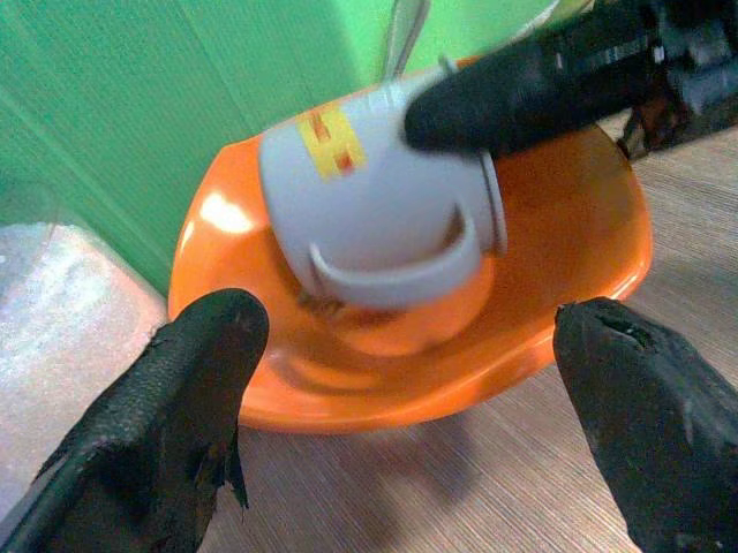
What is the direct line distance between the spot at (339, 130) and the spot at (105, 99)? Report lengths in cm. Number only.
13

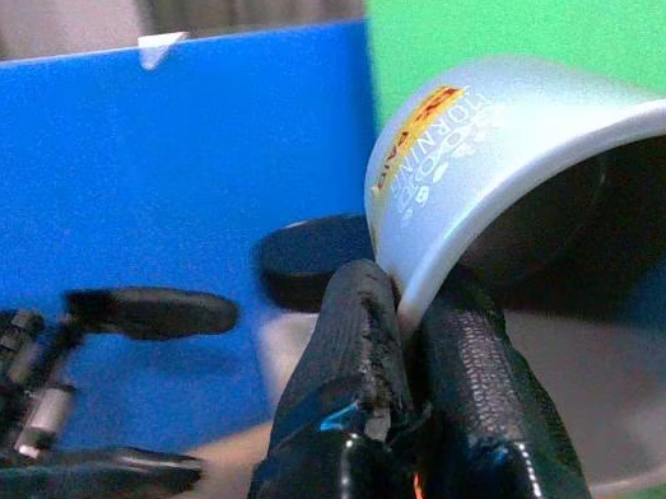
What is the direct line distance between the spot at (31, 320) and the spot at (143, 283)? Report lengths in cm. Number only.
9

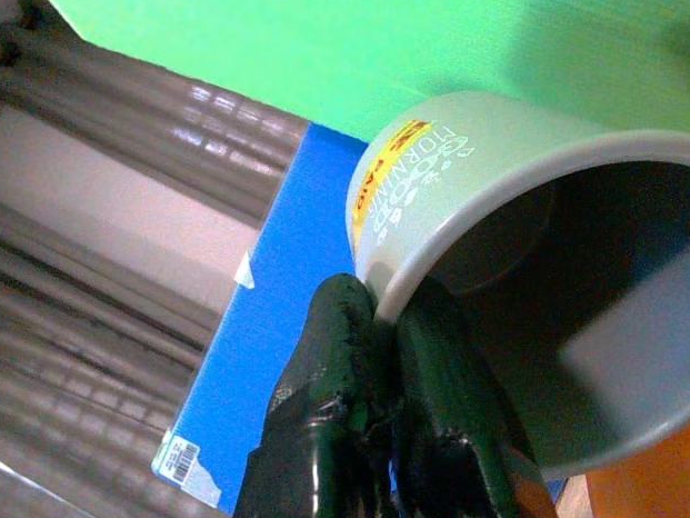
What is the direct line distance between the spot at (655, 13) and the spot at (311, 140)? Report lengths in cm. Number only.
28

